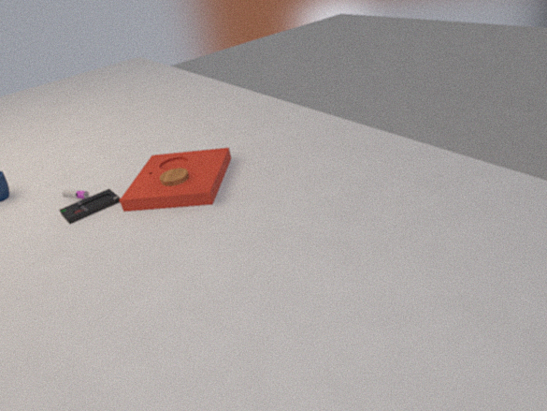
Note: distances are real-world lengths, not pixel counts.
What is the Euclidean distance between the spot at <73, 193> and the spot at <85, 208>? 6.8 centimeters.
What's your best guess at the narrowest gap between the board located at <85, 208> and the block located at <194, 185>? 1.7 centimeters.
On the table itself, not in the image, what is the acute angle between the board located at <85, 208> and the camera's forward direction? 57 degrees.
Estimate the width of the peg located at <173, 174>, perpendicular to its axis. 4.7 centimeters.
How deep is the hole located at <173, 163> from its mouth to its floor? 0.5 centimeters.
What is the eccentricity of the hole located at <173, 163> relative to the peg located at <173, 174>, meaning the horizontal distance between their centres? 6.9 centimeters.
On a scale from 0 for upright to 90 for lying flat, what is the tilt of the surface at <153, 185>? 90 degrees.
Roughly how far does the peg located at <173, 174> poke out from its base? 0.9 centimeters.
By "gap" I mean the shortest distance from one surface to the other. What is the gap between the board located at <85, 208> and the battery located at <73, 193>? 1.6 centimeters.
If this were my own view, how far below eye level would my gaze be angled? 30 degrees.
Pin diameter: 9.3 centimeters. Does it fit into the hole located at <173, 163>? No.
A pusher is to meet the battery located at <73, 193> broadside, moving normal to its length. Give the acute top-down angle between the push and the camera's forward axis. 22 degrees.
